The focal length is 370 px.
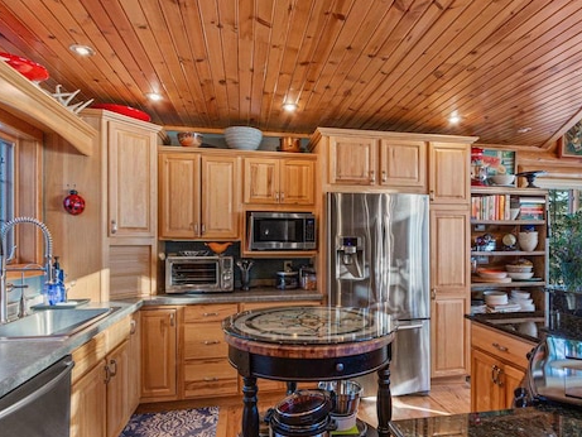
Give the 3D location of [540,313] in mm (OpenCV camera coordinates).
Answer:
(1513, 577, 2099)

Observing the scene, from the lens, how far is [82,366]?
1879mm

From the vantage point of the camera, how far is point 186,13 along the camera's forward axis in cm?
199

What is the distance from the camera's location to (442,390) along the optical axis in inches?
127

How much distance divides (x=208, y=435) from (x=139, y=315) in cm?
103

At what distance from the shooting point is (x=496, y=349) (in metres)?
1.83

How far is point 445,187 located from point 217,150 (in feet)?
7.00

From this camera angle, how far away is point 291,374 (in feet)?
5.13

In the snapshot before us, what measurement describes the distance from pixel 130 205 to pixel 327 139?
1.71 m

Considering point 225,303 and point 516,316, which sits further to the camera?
point 225,303

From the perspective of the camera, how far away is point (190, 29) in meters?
2.13

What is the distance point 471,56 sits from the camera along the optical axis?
232 centimetres

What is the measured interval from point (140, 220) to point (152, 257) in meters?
0.33

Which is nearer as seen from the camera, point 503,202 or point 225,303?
point 225,303

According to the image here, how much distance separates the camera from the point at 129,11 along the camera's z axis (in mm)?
2004

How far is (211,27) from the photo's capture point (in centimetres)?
210

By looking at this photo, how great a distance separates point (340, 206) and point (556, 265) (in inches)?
105

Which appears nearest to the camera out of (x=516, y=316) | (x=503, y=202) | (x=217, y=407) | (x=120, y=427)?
(x=516, y=316)

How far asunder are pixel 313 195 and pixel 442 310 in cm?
162

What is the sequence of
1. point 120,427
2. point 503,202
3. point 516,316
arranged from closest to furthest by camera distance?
point 516,316 → point 120,427 → point 503,202

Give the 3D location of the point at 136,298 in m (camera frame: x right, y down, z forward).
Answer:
(-1.20, 0.64, 2.99)

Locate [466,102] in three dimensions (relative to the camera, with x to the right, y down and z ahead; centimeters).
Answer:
(148, -96, 306)

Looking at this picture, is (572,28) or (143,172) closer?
(572,28)
